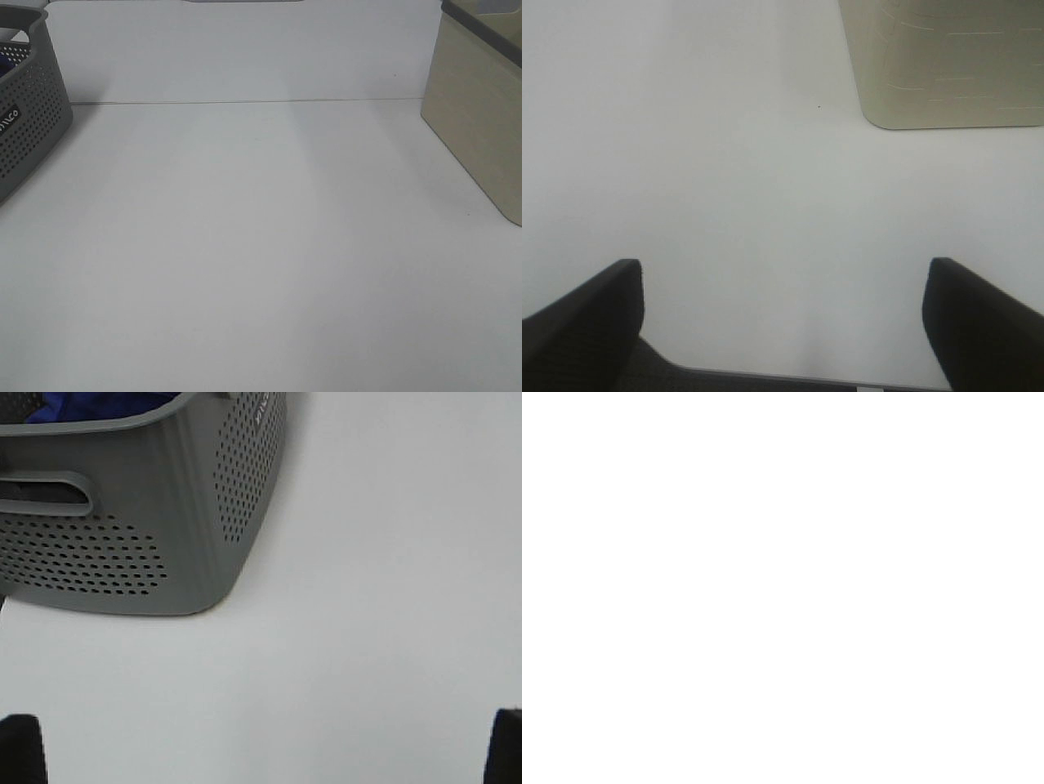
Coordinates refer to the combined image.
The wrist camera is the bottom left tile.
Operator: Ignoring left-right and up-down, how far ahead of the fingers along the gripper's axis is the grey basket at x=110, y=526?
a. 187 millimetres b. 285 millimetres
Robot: b
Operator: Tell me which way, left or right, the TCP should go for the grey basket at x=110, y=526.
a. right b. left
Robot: b
